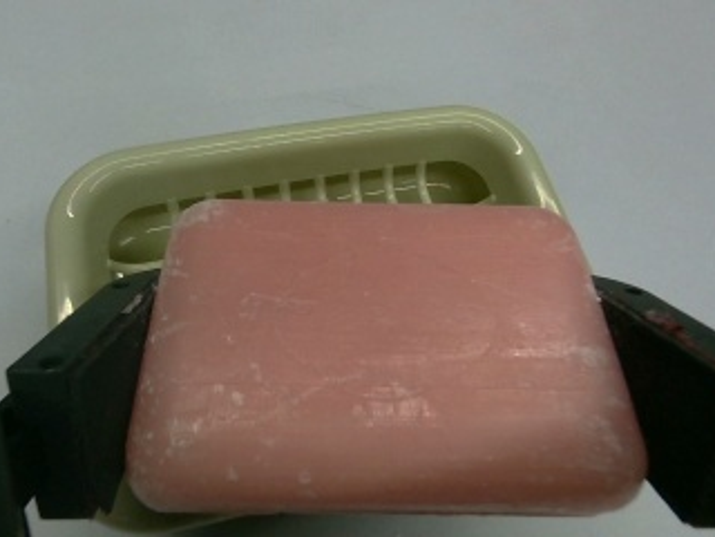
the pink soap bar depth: 7.0 cm
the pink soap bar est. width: 4.8 cm
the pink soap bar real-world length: 7.1 cm
